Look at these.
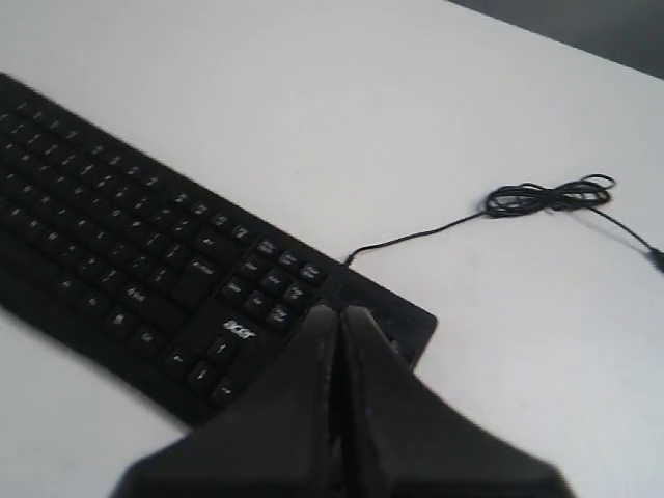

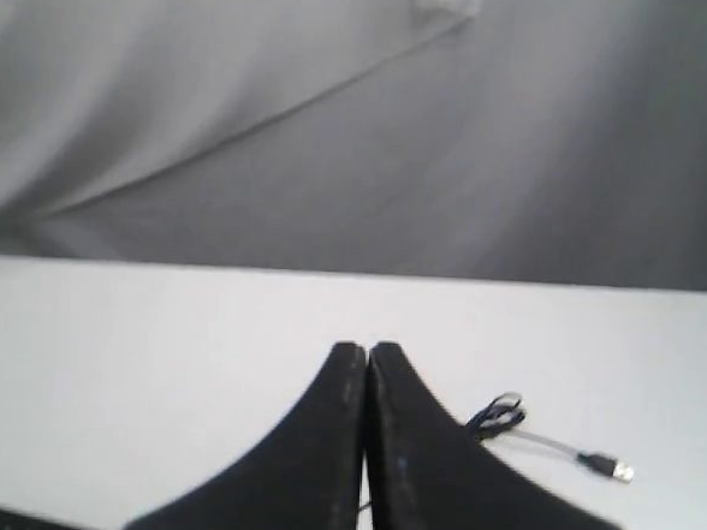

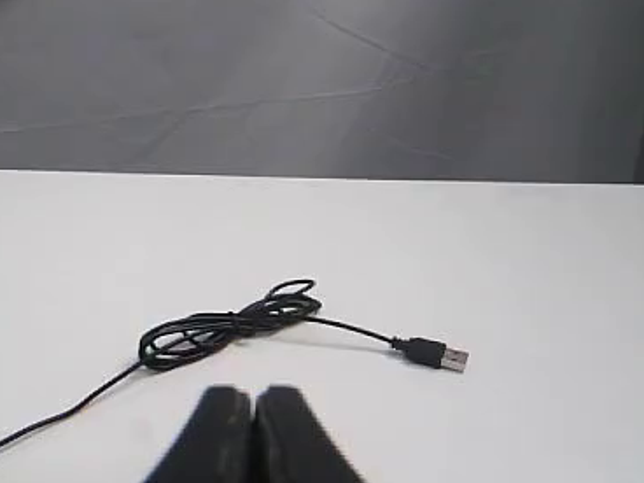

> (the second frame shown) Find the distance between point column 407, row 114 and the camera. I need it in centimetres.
107.7 cm, roughly.
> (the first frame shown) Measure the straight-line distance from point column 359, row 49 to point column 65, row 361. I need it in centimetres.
They're about 41.6 cm apart.
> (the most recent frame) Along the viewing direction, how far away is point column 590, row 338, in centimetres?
Somewhere near 51.1 cm.
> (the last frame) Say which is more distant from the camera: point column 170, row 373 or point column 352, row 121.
Point column 352, row 121, I'd say.
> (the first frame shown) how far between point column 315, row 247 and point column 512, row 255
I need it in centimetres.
16.2 cm or so.
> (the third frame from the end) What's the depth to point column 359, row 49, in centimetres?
It's 56.3 cm away.
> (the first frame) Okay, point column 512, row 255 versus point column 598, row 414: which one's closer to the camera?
Pretty sure it's point column 598, row 414.
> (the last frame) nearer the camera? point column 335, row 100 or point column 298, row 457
Point column 298, row 457, I think.
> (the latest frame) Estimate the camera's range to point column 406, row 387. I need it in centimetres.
It's 46.5 cm away.
